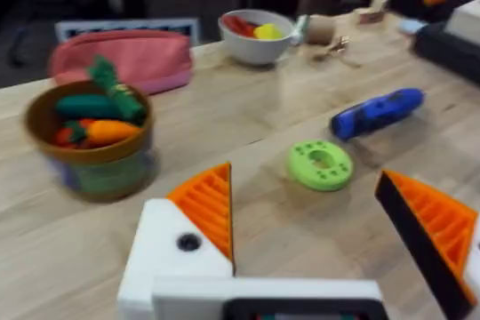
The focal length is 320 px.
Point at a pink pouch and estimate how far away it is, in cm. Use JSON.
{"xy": [148, 53], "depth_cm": 54.4}
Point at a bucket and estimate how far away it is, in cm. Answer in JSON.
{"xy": [104, 172], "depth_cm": 35.8}
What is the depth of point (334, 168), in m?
0.448
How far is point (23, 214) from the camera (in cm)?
38.2
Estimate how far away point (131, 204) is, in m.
0.405
